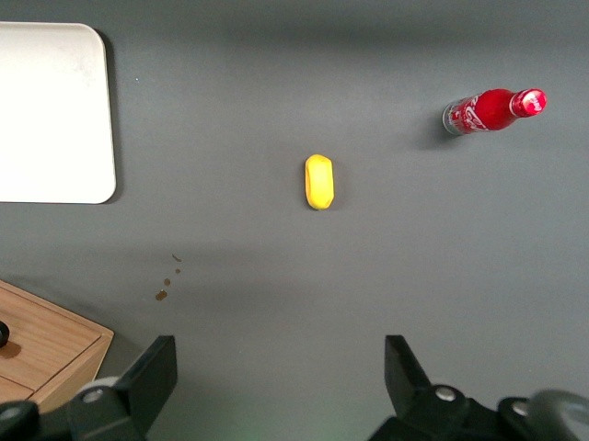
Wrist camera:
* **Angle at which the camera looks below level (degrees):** 79
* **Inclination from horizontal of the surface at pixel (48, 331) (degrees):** 90
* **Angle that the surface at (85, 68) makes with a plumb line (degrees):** 90
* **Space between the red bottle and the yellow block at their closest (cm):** 17
